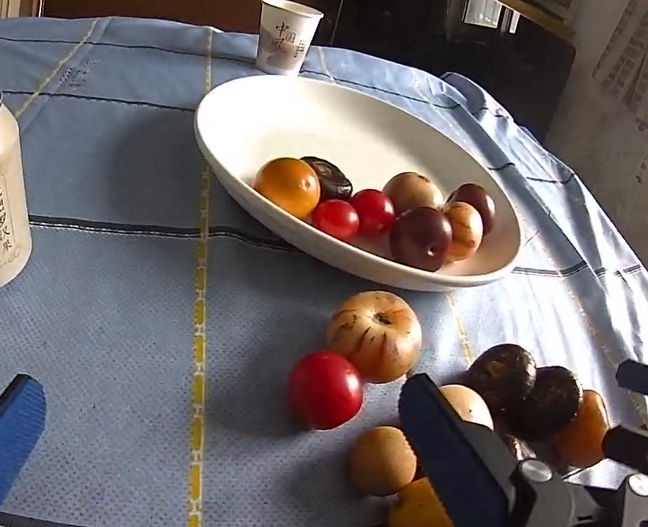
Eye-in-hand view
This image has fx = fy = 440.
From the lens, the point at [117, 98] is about 33 cm away.
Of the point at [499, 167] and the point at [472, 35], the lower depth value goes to the point at [499, 167].
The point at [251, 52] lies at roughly 51 cm from the camera.
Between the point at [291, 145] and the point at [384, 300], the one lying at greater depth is the point at [291, 145].
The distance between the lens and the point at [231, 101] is 31 cm.
